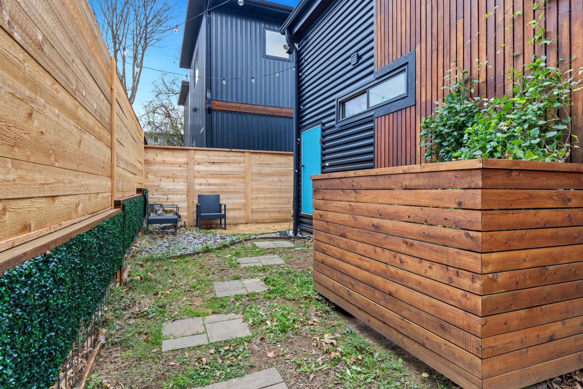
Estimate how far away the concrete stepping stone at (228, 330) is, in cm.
221.3
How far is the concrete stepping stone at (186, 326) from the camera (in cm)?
224.4
